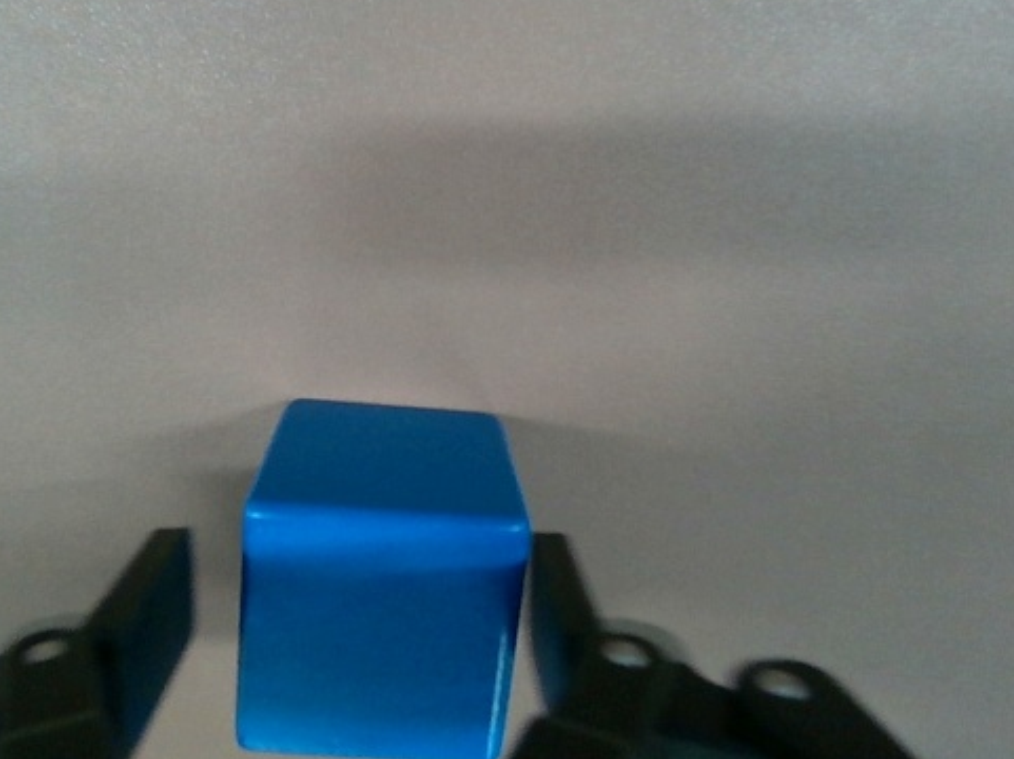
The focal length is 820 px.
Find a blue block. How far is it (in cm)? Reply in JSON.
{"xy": [384, 526], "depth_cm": 13.7}
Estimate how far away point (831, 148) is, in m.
0.171
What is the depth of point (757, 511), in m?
0.189
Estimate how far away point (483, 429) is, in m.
0.174
